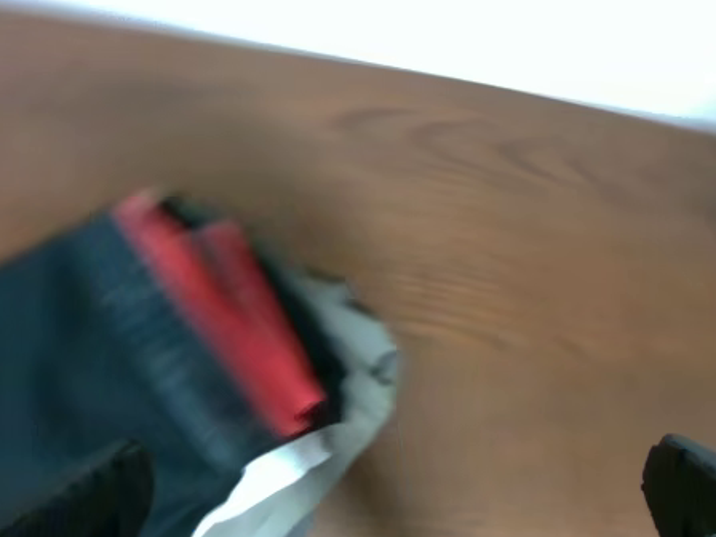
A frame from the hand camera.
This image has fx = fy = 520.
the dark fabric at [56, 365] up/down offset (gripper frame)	Down by 9 cm
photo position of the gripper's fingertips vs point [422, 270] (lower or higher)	Lower
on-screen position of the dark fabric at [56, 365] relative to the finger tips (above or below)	Above
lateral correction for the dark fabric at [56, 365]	Left by 18 cm
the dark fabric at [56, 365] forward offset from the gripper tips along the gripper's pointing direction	16 cm
